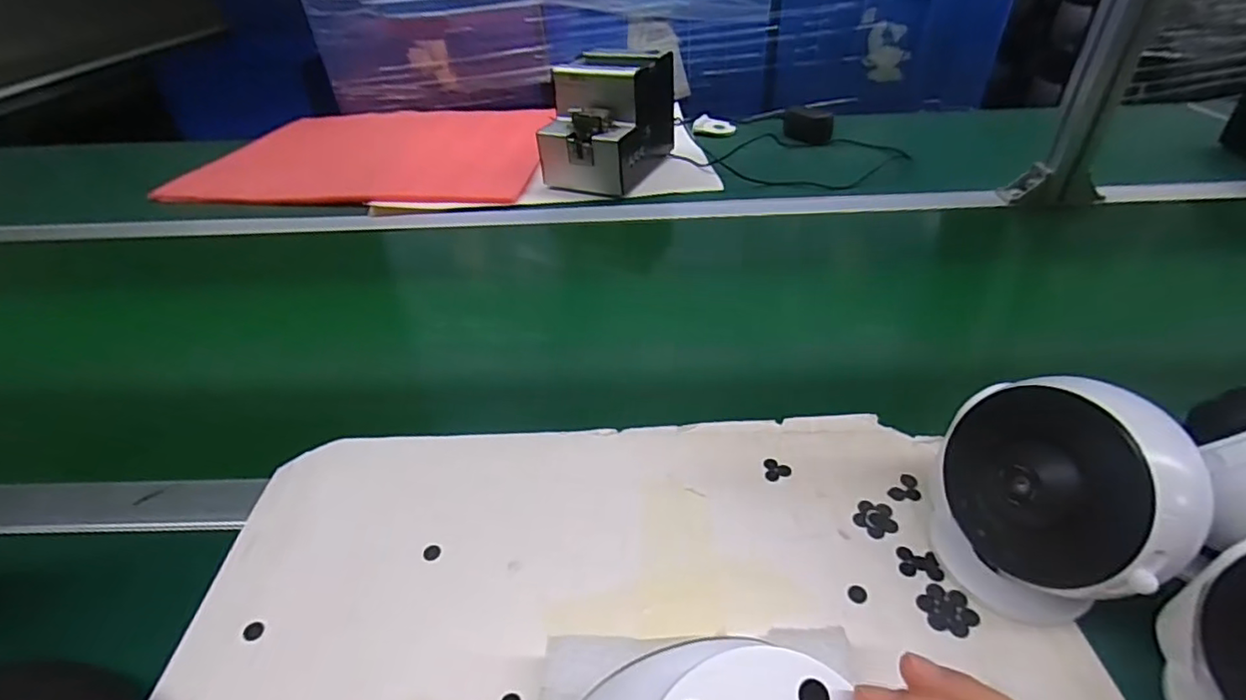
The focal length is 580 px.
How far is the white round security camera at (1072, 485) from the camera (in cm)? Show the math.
Opposite edges: (935, 511), (1215, 511)
Physical span ≈ 14.9 cm
Apparent span = 1215 - 935 = 280 px
Depth = focal length × physical span / apparent span = 580 × 14.9 / 280 = 30.9 cm
